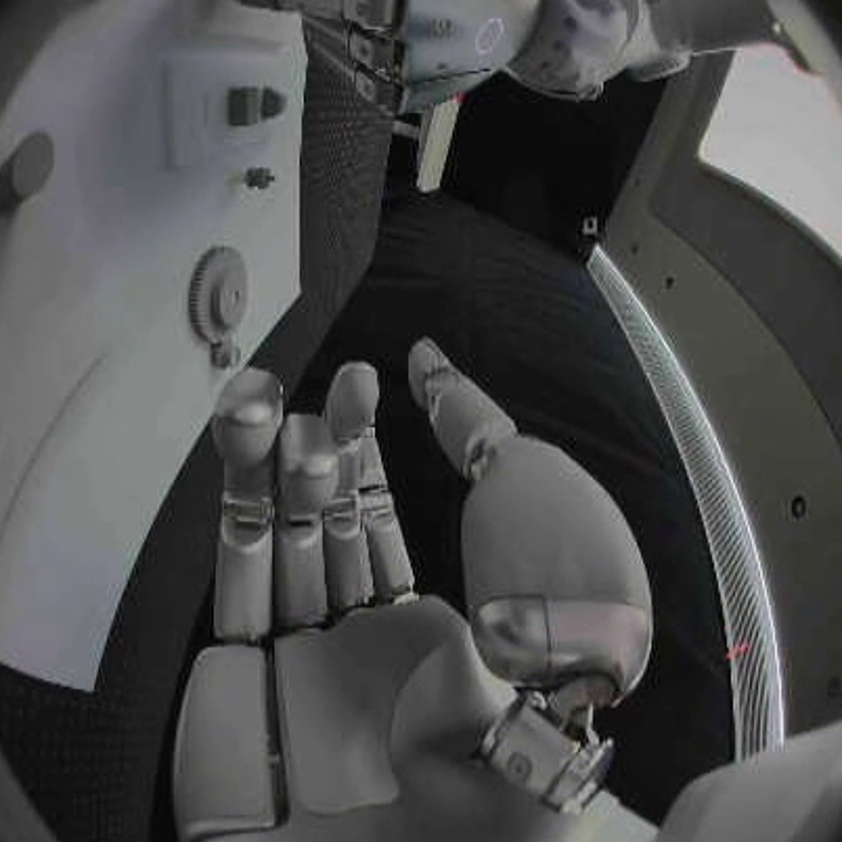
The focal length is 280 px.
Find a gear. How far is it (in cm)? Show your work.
Location: (214, 292)
Edges: (218, 250), (218, 344)
Span in pixels = 344 - 250 = 94 px
Actual span ≈ 5.9 cm
Distance = focal length * actual span / span in pixels = 280 * 5.9 / 94 = 17.6 cm
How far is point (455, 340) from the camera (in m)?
1.139
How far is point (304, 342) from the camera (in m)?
0.414
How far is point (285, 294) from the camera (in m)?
0.302
